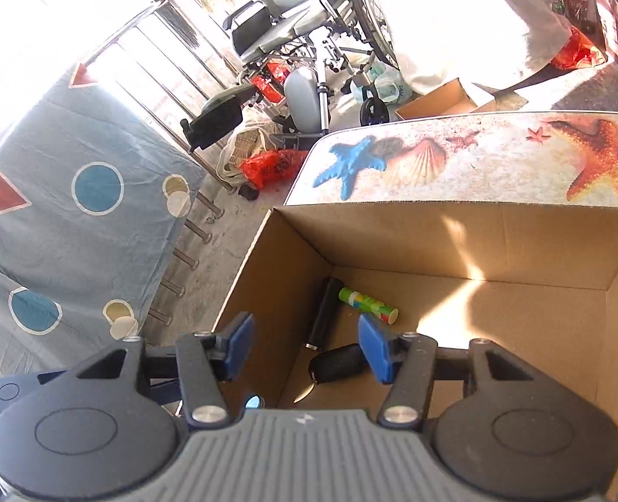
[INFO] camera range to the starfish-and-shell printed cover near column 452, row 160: 368mm
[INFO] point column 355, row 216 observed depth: 271mm
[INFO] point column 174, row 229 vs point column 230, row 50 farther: Point column 230, row 50
